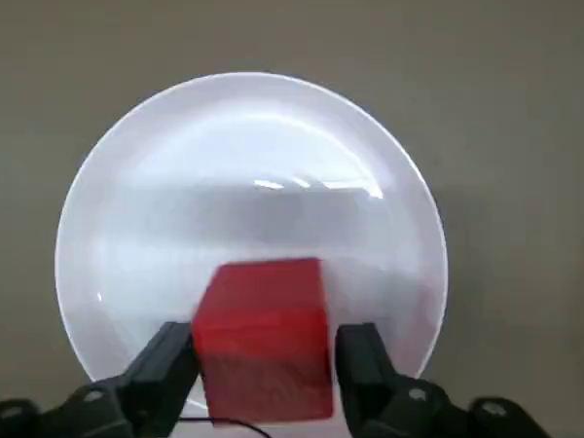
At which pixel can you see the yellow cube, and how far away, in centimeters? not in view
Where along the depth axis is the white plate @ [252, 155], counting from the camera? 18.4 cm
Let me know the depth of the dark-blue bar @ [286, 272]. can't see any dark-blue bar
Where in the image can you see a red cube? [265, 337]
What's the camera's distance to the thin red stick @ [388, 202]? not found
